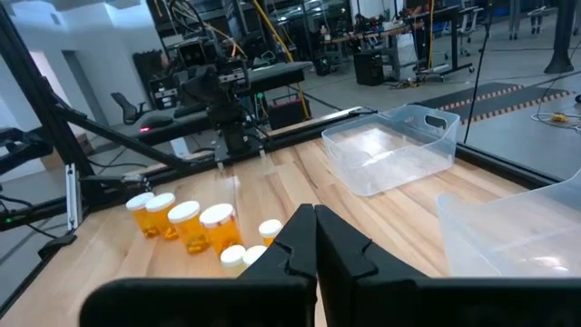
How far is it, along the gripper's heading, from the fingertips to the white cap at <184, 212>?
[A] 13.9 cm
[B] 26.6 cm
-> B
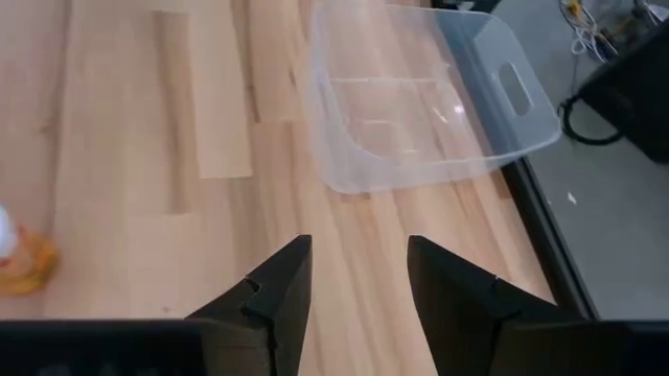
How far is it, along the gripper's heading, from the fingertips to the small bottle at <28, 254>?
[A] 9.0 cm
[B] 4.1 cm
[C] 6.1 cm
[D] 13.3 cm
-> C
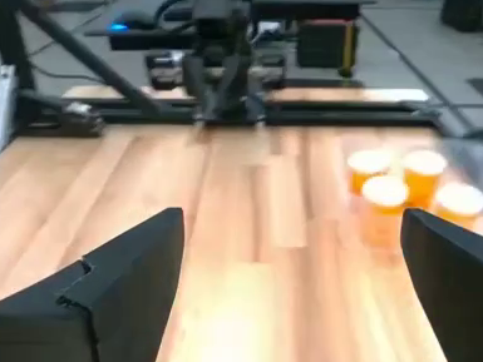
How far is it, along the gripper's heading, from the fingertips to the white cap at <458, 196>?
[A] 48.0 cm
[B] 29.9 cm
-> B
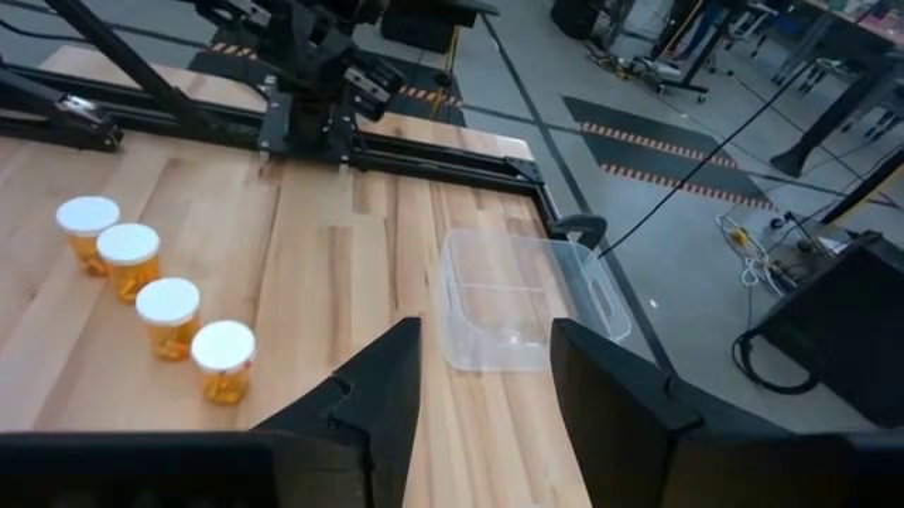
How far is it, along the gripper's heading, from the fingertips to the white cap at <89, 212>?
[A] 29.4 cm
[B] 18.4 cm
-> A
